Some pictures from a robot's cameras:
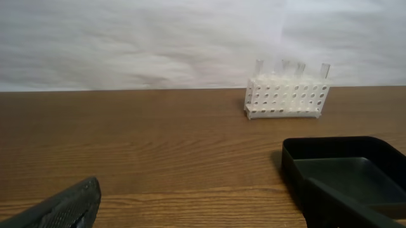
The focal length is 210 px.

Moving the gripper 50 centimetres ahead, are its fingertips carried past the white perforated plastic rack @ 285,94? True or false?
True
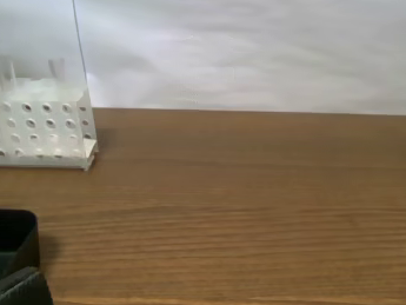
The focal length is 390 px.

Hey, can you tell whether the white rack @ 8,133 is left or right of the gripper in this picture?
left
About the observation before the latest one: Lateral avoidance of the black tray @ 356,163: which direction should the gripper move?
left
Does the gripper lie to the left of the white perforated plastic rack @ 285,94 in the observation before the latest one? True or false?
True
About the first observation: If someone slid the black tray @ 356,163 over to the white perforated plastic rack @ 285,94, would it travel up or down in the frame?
up
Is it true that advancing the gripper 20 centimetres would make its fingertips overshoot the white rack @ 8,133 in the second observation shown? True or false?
False
